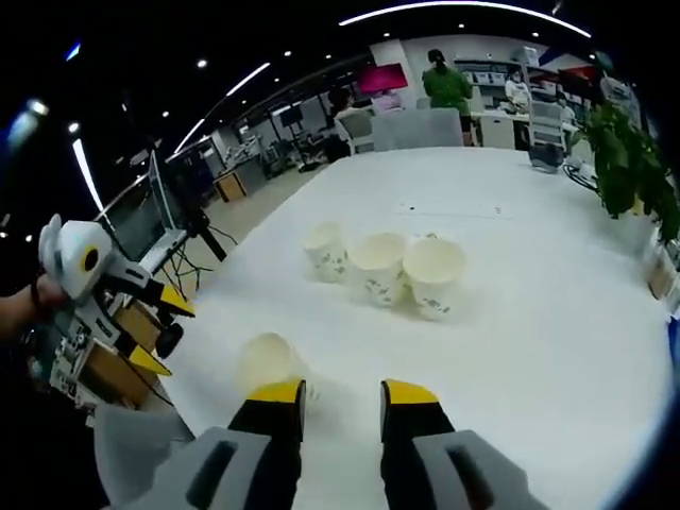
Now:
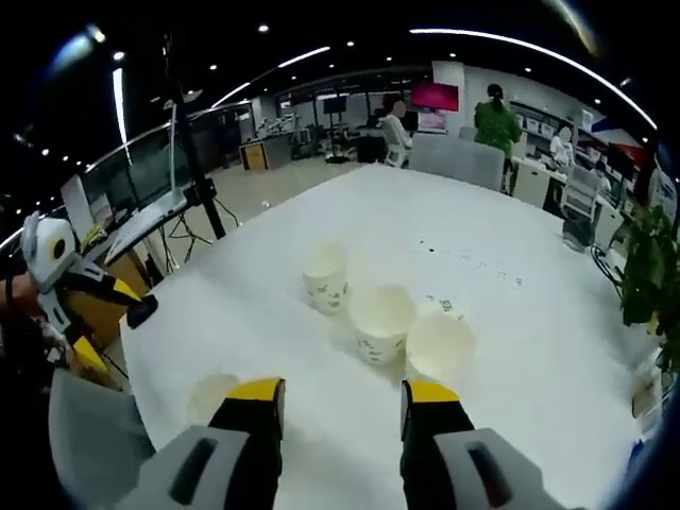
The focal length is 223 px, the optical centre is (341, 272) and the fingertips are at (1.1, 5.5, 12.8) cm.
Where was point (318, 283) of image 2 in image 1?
[321, 253]
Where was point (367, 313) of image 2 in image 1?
[367, 259]
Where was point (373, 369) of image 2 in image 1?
[387, 310]
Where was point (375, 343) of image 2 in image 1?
[380, 278]
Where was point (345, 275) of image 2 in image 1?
[342, 242]
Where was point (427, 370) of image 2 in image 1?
[428, 278]
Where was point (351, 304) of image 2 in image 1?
[352, 257]
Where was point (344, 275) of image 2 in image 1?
[341, 242]
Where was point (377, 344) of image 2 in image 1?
[382, 279]
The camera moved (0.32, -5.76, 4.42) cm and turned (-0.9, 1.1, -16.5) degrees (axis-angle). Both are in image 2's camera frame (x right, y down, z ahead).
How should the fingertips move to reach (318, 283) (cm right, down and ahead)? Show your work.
Match in image 1: (321, 253)
Lens distortion: small
Corrected for the turn = (321, 253) rotated by (0.9, -1.1, 16.5) degrees = (323, 244)
Parallax in y = 244 - 283 = -39 px
Pixels from centre = 244 - 272 = -28 px
Depth = (focal length * move down - pixels from centre * move ahead) / parallax = (223 * (-5.76) - (-28) * 4.42) / (-39) = (-1284.48 - (-123.76)) / (-39) = -1160.72 / (-39) = 29.8 cm
Right of the camera = (x - centre x) * depth / focal length = (318 - 341) * 29.8 / 223 = -3.1 cm
Down from the camera = (y - centre y) * depth / focal length = (283 - 272) * 29.8 / 223 = 1.5 cm
From the fingertips = (right, down, depth) - fingertips = (-3.1, 1.5, 29.8) - (1.1, 5.5, 12.8) = (-4.2, -4.0, 17.0) cm
Between the fingers? no
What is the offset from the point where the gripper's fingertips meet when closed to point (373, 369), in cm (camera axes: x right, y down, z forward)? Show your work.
Match in image 1: (387, 310)
Lens distortion: too large to triangulate
Estimated depth: about 25.9 cm
Right of the camera: about 4.0 cm
Down from the camera: about 12.1 cm
From the fingertips = (right, down, depth) - fingertips = (4.0, 12.1, 25.9) - (1.1, 5.5, 12.8) = (2.9, 6.6, 13.1) cm
Between the fingers? no
